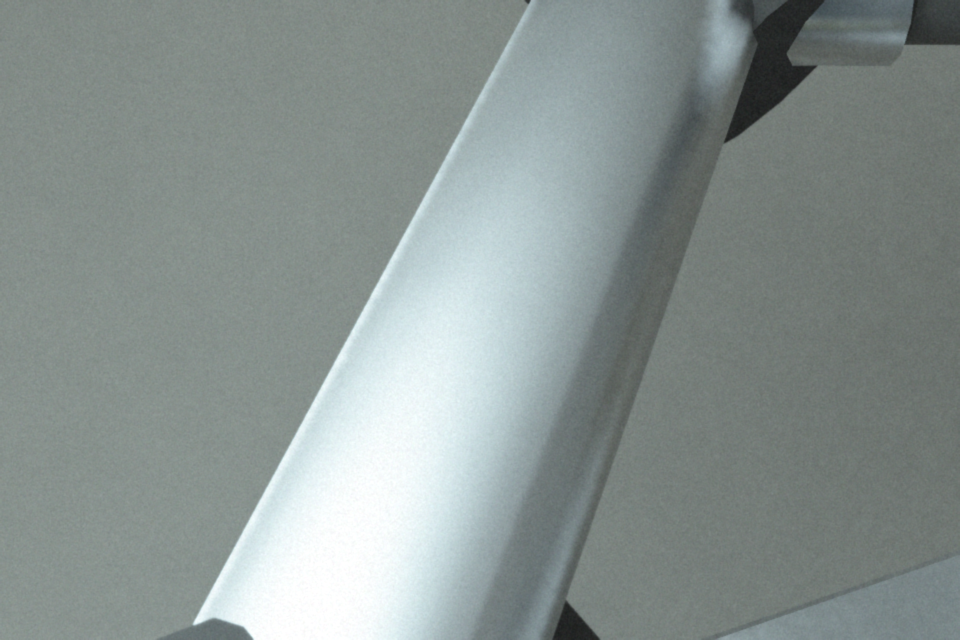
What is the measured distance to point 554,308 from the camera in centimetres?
54.3

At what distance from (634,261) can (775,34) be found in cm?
18.1

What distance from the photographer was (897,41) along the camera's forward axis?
75.9 cm

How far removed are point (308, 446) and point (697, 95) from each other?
0.20 metres

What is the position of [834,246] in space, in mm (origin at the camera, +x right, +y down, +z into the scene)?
(222, -46, 1524)

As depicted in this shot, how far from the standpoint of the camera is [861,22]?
75.1 centimetres

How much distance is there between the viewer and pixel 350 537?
1.523 feet

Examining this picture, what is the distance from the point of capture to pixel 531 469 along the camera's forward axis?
501 mm

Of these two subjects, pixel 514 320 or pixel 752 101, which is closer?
pixel 514 320

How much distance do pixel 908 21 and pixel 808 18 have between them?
3.1cm

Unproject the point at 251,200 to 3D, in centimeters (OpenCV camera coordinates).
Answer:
(-14.4, -7.5, 153.0)

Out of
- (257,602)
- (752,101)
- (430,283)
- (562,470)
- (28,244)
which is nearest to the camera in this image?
(257,602)

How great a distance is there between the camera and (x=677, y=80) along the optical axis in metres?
0.65

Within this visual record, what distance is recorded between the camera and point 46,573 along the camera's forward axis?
1445mm

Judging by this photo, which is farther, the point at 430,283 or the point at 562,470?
the point at 430,283

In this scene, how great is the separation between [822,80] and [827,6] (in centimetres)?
82.6

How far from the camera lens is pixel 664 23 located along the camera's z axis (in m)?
0.66

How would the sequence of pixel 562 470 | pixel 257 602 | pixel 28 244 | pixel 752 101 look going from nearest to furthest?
pixel 257 602
pixel 562 470
pixel 752 101
pixel 28 244

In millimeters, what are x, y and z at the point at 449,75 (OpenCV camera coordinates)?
(-20, -157, 1562)

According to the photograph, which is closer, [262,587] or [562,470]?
[262,587]

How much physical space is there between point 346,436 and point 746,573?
0.98 m

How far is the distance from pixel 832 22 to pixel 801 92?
2.684ft

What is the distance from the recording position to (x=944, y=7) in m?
0.76
